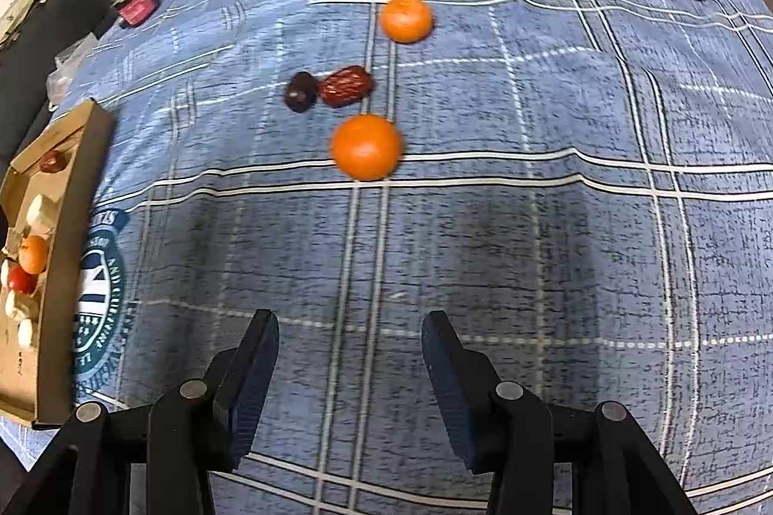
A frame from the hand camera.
> How wide must the gripper open to fit around the tangerine @ x=368, y=143? In cm, please. Roughly is fine. Just the number.
3
> I need to know which of the wrinkled red date @ x=351, y=84 and the blue checked cloth is farther from the camera.
wrinkled red date
> The tangerine @ x=368, y=143 is how far from the camera? In cm, please. Roughly is fine. Just the number.
17
